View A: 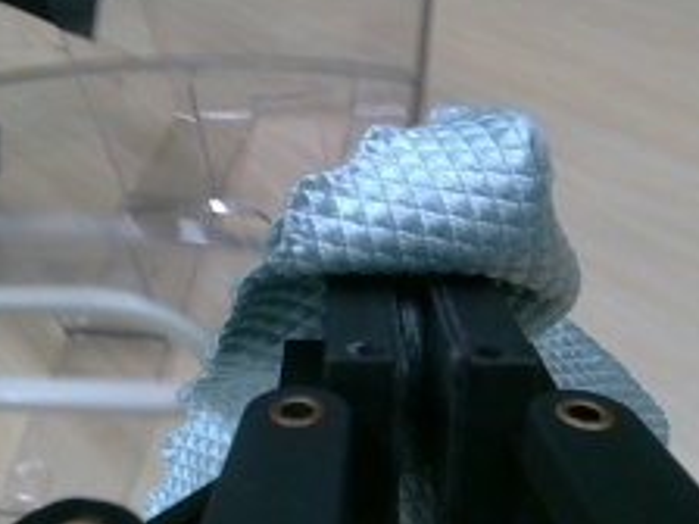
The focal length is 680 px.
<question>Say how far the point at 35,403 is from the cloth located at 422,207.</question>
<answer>223 millimetres</answer>
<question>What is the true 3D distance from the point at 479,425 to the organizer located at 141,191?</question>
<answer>298 millimetres</answer>
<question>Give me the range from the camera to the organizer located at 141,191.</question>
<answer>343 millimetres</answer>
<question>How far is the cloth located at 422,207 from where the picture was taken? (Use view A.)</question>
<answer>93 millimetres</answer>
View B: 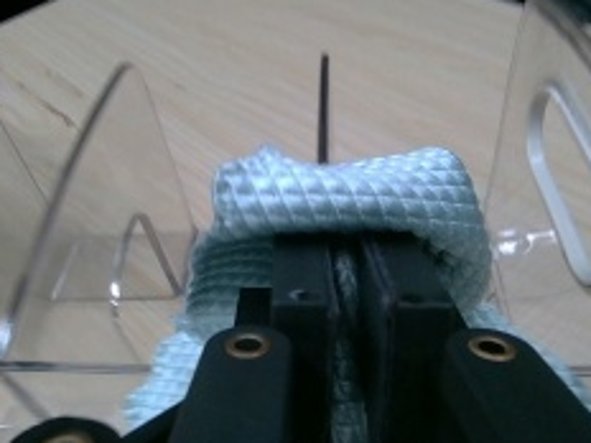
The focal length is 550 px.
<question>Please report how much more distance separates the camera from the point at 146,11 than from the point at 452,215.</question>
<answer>420 millimetres</answer>
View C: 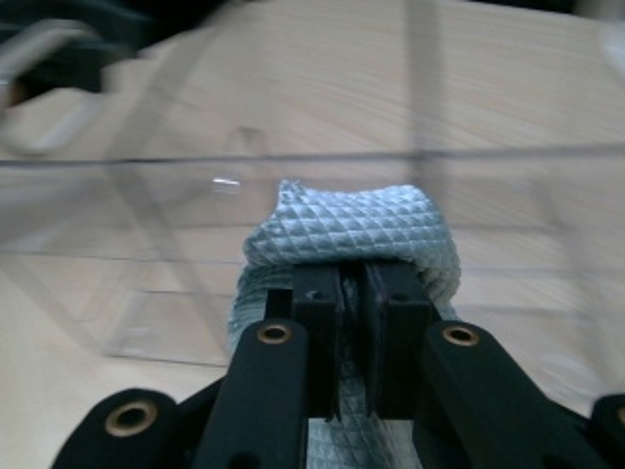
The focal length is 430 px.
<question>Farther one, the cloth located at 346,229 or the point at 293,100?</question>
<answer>the point at 293,100</answer>
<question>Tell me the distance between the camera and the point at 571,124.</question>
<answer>303 millimetres</answer>
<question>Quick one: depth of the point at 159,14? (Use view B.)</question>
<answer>510 millimetres</answer>
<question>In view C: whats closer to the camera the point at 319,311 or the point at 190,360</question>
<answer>the point at 319,311</answer>
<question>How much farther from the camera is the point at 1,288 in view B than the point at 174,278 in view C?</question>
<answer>57 millimetres</answer>
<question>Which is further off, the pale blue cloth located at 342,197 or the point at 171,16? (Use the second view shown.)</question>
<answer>the point at 171,16</answer>
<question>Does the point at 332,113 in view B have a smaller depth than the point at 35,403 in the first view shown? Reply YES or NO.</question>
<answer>NO</answer>
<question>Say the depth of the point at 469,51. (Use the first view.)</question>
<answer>403 millimetres</answer>
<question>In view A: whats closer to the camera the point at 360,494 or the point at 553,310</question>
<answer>the point at 360,494</answer>
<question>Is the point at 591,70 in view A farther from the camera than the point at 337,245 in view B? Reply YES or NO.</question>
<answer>YES</answer>
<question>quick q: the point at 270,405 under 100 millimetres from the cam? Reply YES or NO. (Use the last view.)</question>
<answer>YES</answer>
